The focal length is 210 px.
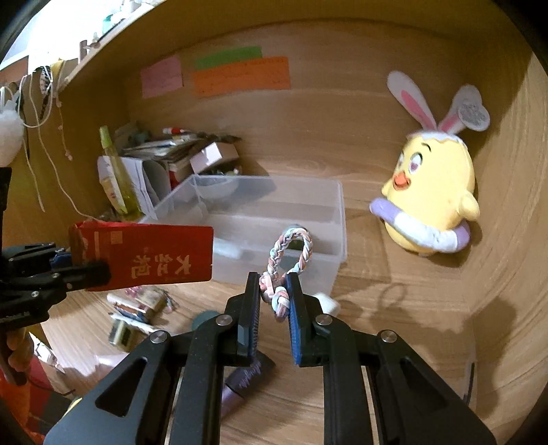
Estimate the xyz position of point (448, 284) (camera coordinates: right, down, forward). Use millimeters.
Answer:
(251, 82, 212)

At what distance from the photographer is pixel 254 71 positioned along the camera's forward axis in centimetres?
31.1

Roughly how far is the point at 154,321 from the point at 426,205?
36.1 cm

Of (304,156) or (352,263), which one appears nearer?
(352,263)

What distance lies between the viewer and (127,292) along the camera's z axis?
248mm

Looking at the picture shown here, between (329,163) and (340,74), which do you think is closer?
(340,74)

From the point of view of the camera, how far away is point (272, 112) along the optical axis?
0.354 m

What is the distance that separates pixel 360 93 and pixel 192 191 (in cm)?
34.3

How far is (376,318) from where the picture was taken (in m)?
0.201

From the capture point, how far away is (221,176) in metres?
0.345

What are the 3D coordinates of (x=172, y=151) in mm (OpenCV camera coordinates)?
(-184, -142, 350)

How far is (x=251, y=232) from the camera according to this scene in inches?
13.45

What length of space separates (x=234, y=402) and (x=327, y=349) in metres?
0.132

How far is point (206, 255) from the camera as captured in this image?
0.642ft

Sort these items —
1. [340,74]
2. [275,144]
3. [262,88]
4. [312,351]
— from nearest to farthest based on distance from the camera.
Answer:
[312,351] < [340,74] < [262,88] < [275,144]

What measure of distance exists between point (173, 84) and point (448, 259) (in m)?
0.643

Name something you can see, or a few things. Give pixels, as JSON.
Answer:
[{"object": "clear plastic bin", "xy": [329, 219]}]

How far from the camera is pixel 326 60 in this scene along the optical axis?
0.261 m
